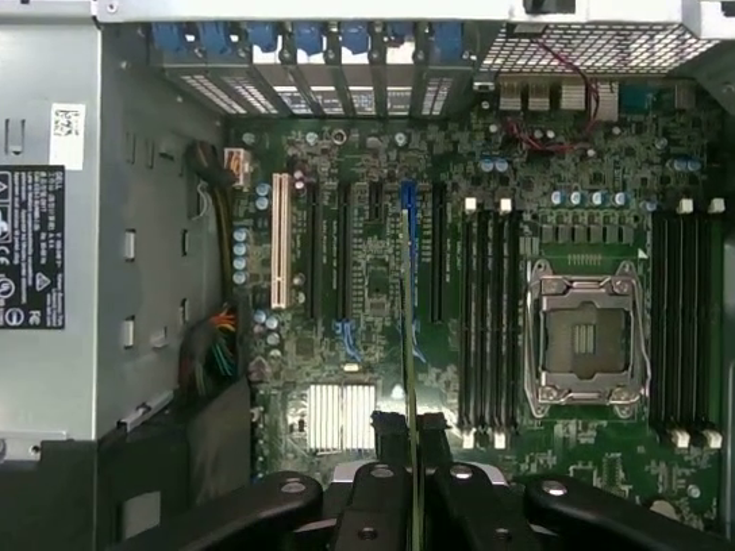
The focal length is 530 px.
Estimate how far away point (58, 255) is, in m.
0.21
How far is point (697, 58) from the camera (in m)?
0.28
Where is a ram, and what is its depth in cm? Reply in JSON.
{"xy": [412, 444], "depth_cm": 12.7}
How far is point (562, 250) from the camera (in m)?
0.35
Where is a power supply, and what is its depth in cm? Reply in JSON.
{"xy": [20, 242], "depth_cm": 20.6}
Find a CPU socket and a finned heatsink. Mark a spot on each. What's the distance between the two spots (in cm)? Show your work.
CPU socket: pixel (581, 340), depth: about 34.5 cm
Finned heatsink: pixel (338, 416), depth: about 34.5 cm
Difference across the image: about 16.6 cm
Depth difference = 34.5 - 34.5 = 0.0 cm
Distance = sqrt(difference across the image^2 + depth difference^2) = sqrt(16.6^2 + 0.0^2) = 16.6 cm
